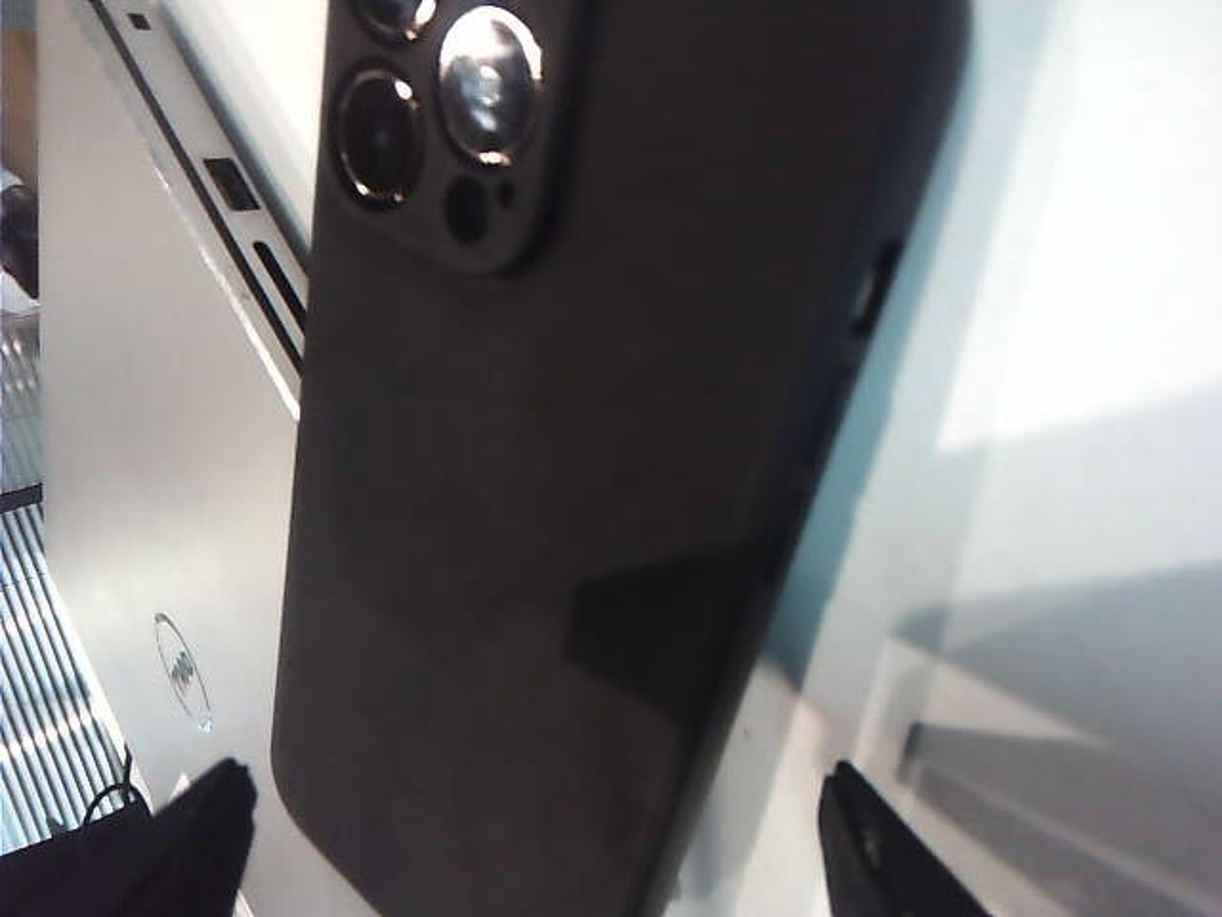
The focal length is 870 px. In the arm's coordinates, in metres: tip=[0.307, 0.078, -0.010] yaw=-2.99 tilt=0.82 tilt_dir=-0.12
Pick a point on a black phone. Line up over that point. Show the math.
Black phone: at (613, 224)
Going straight down, the gripper lands at: (646, 729)
Gap right in the picture ≈ -0.011 m
Gap up in the picture ≈ 0.058 m
Picture right, in the arm's axes = (cos(yaw), sin(yaw)) = (cos(-2.99), sin(-2.99)) = (-0.989, -0.151)
Picture up, in the arm's axes = (-sin(yaw), cos(yaw)) = (0.151, -0.989)
Move = gap right × picture right + gap up × picture up = -0.011 × (-0.989, -0.151) + 0.058 × (0.151, -0.989) = (0.020, -0.056) m
New position = tip + move = (0.307, 0.078) + (0.020, -0.056) = (0.327, 0.022) m
Distance to move = √(0.020² + (-0.056)²) = 0.059 m
Lined up already (within 0.02 m)? 0.059 ≥ 0.02, so no
